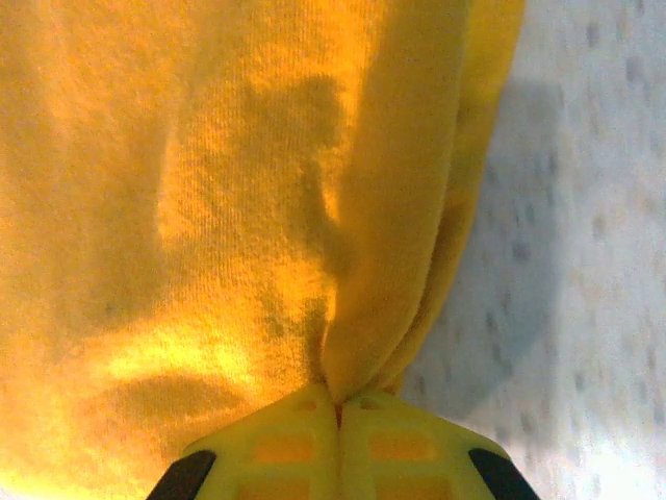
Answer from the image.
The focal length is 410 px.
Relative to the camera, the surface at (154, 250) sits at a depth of 10 cm.
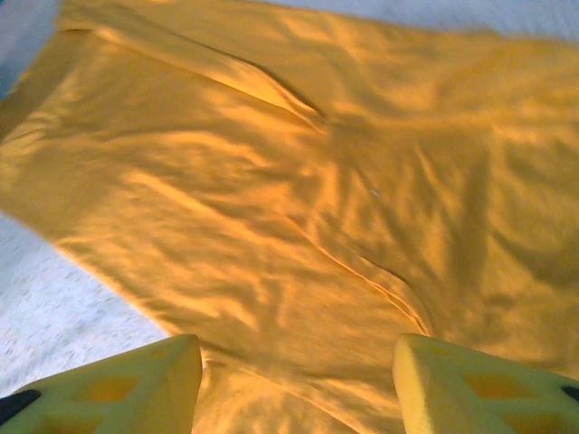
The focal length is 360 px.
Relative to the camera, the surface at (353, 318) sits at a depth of 24 cm.
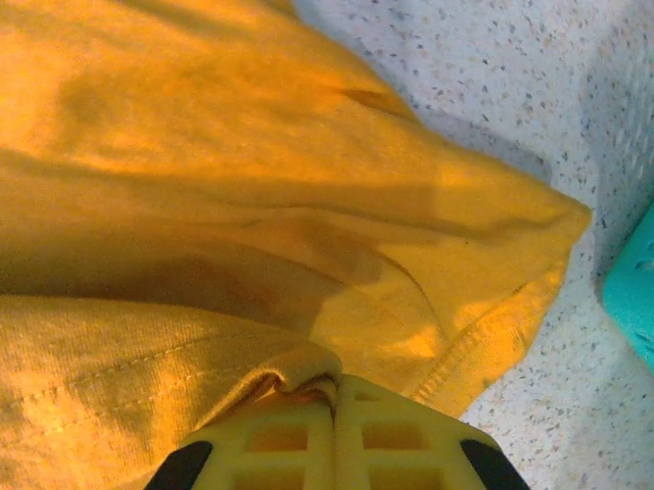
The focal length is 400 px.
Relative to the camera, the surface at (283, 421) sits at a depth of 7 cm.
